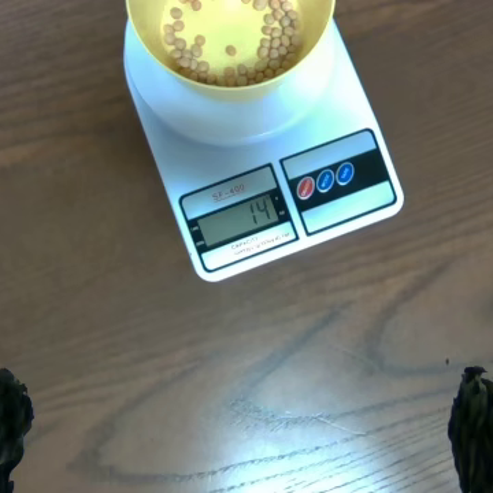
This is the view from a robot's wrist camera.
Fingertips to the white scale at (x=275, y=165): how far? The gap is 22.8 cm.
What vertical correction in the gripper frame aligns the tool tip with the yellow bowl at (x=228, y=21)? You'd move 7.7 cm up.
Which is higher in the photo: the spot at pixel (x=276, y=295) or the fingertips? The spot at pixel (x=276, y=295) is higher in the photo.
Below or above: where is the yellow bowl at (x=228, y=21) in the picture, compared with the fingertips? In the picture, the yellow bowl at (x=228, y=21) is above the fingertips.
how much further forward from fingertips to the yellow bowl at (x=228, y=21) Approximately 25.7 cm.
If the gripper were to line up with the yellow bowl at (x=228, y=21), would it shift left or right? Left, that's it.
